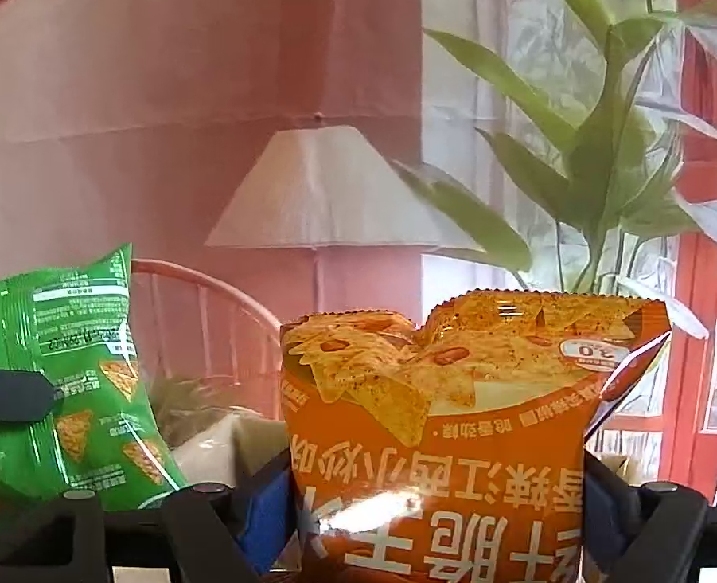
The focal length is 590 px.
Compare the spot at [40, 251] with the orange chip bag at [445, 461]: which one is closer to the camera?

the orange chip bag at [445, 461]

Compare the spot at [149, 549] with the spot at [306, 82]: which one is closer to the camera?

the spot at [149, 549]

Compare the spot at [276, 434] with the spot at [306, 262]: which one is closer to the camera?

the spot at [276, 434]

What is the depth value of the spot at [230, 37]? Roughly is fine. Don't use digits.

fifty-five centimetres

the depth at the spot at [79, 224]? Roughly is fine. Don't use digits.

sixty centimetres

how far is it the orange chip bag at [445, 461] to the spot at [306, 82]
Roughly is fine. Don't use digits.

fifty-one centimetres

